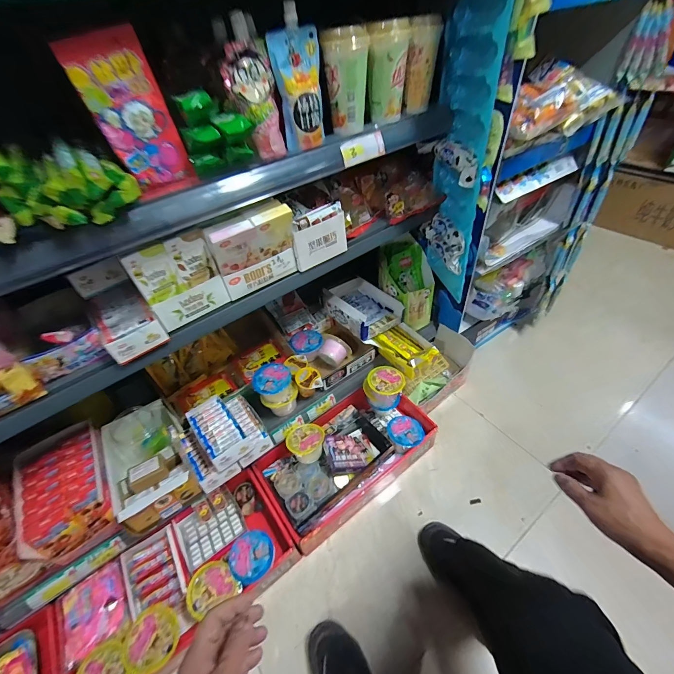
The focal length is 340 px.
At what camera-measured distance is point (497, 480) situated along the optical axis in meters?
0.898

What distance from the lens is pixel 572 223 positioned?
989mm

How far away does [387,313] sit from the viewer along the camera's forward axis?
102.7cm

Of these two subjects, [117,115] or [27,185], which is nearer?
[27,185]

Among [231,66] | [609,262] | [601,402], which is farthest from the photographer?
[609,262]

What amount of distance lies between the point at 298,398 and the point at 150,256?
50.6 centimetres

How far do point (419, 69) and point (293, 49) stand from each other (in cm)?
26.6

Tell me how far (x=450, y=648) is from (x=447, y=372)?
0.687 m

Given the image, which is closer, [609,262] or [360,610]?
[360,610]

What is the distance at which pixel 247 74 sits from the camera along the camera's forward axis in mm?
462

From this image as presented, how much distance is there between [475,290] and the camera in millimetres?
1066

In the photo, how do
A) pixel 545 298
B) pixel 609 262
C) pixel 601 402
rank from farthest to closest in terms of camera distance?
pixel 609 262
pixel 601 402
pixel 545 298

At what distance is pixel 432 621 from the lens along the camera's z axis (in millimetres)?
716

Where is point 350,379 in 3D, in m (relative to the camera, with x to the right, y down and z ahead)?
(0.037, 0.119, 0.945)

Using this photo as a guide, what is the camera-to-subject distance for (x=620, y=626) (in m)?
0.680

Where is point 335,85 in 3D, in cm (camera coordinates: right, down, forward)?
(-0.3, -41.1, 54.9)

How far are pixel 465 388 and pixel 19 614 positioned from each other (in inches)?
46.77

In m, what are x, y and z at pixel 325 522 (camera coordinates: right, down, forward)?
(-0.027, 0.434, 0.783)

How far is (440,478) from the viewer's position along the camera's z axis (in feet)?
3.014

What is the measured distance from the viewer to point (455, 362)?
1.107 meters

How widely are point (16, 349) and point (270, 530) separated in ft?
2.099

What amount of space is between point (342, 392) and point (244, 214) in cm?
55.4
